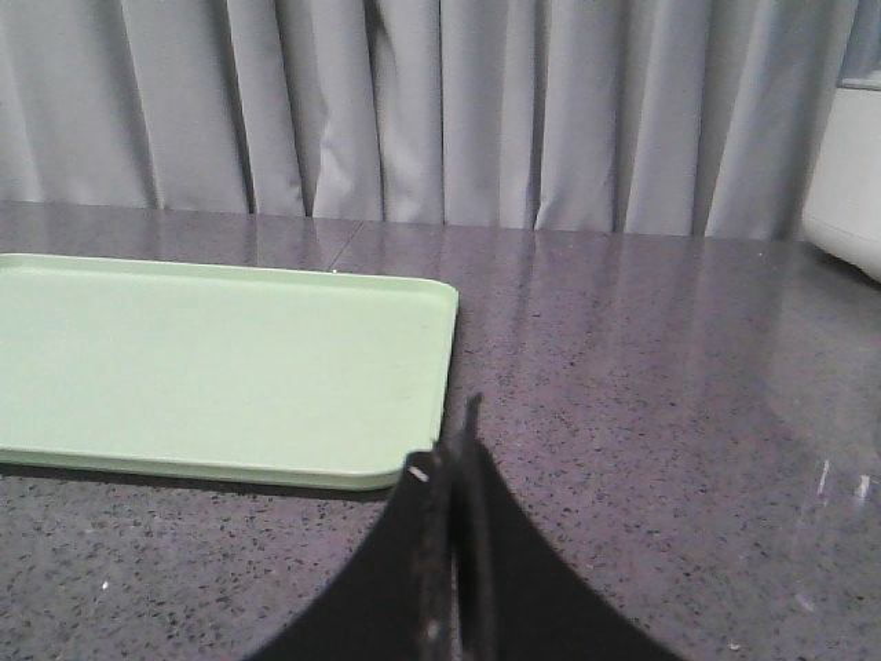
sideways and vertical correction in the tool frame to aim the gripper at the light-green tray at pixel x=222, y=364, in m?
left 0.128, then down 0.093
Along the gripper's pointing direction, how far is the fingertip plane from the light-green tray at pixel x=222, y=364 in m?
0.258
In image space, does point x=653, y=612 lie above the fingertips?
no
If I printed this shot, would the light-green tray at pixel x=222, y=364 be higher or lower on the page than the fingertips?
higher
